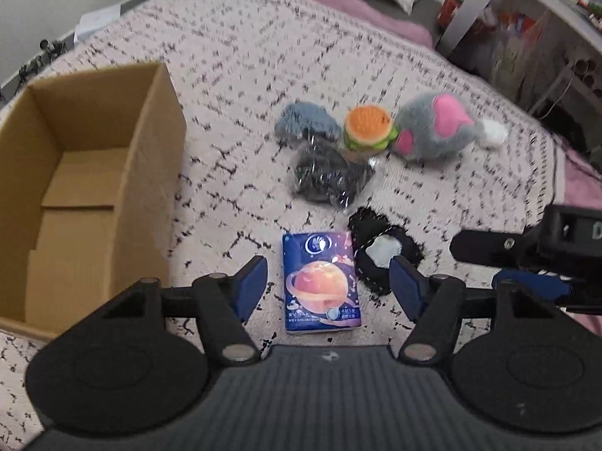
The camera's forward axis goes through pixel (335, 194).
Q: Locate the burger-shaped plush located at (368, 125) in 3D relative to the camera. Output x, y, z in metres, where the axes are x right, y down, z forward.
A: (0.039, -0.063, 0.301)
